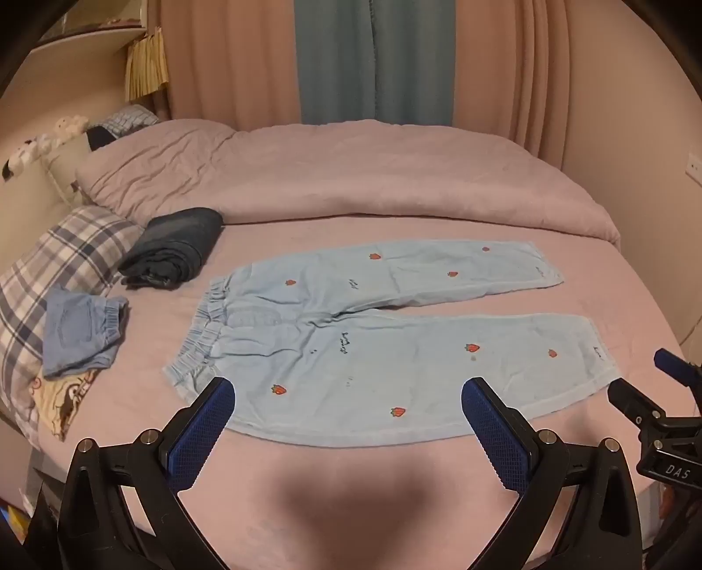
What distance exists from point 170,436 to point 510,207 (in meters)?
0.69

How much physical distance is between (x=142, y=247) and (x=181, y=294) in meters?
0.15

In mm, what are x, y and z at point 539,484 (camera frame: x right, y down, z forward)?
(49, 49, 45)

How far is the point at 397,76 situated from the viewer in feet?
2.91

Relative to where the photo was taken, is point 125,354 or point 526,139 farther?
point 526,139

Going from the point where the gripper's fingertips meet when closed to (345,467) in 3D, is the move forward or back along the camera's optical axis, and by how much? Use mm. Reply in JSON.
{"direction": "forward", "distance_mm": 112}

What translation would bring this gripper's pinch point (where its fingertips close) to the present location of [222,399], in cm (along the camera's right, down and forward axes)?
(-5.3, 0.7, -3.3)

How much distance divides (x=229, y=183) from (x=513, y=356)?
0.76 metres

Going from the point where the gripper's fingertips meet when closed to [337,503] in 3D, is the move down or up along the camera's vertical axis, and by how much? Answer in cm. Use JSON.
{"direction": "down", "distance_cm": 17.0}

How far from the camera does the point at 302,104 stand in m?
1.01

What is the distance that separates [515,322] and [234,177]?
780 mm

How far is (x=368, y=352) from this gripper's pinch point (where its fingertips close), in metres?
0.22

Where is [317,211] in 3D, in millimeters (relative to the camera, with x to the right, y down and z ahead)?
(-75, -197, 595)

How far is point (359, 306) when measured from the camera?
39.0 cm

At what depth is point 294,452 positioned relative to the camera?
25.5 cm

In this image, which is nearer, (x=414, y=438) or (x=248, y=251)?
(x=414, y=438)

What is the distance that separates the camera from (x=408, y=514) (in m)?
0.20

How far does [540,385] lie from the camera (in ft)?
0.92

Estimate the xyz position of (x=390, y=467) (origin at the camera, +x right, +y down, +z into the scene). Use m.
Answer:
(0.041, 0.175, 0.240)

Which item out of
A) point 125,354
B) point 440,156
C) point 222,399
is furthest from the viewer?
point 440,156

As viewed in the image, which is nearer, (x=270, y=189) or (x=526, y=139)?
(x=270, y=189)

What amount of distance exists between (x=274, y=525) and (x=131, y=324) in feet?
1.46

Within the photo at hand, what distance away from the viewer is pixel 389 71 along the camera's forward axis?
86.6cm

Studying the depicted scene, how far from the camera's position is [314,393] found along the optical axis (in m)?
0.30

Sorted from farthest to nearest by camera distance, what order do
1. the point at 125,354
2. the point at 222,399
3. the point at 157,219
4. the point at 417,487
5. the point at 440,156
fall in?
the point at 440,156
the point at 157,219
the point at 125,354
the point at 417,487
the point at 222,399

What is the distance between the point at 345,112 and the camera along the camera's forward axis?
40.28 inches

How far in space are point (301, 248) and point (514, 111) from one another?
4.132 ft
